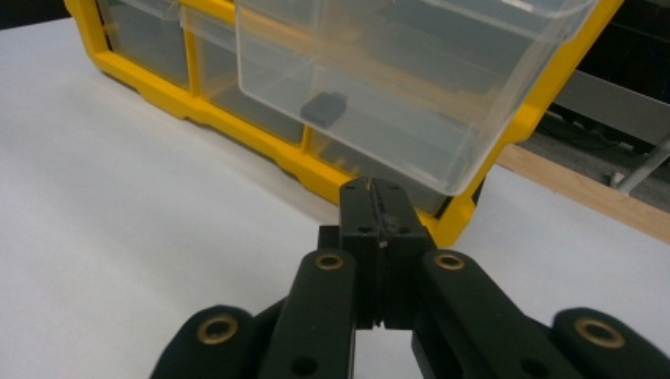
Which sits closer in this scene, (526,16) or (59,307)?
(526,16)

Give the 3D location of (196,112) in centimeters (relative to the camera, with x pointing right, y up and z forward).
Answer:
(-12.5, 6.9, 31.2)

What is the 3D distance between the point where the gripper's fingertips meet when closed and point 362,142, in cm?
4.3

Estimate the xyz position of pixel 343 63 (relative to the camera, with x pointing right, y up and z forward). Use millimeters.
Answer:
(4, 48, 131)

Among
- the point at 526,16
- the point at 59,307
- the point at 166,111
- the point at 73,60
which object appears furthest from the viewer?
the point at 73,60

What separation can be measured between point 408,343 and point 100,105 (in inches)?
13.33

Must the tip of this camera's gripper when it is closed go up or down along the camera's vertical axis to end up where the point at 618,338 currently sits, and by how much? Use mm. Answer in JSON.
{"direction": "down", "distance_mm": 17}

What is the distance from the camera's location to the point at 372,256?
0.080m

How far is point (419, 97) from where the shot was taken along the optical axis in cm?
12.2

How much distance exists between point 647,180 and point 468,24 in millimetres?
2126

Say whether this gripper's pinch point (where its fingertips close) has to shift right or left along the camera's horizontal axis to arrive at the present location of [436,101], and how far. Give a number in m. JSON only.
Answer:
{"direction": "right", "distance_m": 0.027}

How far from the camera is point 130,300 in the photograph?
0.660 feet

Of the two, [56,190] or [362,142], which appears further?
[56,190]

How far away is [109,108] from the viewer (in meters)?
0.322

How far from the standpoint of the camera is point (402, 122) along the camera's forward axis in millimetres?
132

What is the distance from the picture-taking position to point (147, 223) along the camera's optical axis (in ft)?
0.790

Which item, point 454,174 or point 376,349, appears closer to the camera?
point 454,174

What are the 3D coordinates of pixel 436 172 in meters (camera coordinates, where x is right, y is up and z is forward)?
(0.041, 0.006, 0.136)

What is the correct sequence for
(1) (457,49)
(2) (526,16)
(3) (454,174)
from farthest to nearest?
(3) (454,174), (1) (457,49), (2) (526,16)

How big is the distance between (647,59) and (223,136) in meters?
1.768

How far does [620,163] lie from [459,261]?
2224mm

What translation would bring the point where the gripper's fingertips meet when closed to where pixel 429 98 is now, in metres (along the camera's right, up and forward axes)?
(0.025, 0.038, 0.009)

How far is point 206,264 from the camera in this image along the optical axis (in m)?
0.227

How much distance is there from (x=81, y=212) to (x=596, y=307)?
0.385m

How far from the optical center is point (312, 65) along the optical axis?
0.139 meters

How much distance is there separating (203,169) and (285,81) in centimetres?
16.7

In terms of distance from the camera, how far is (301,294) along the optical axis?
0.204 feet
